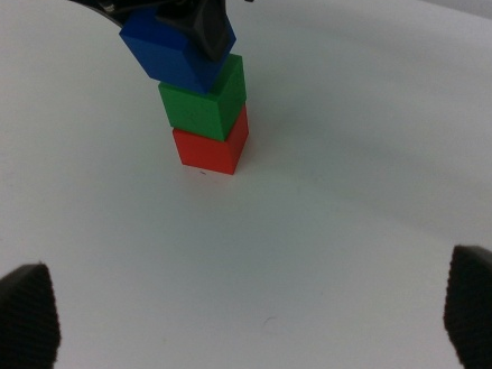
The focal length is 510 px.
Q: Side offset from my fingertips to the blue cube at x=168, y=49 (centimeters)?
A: 4.6 cm to the left.
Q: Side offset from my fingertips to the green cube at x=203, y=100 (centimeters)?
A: 2.9 cm to the left.
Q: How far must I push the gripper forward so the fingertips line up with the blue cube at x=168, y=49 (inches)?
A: About 8.6 in.
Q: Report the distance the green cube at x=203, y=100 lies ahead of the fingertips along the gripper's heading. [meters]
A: About 0.275 m.
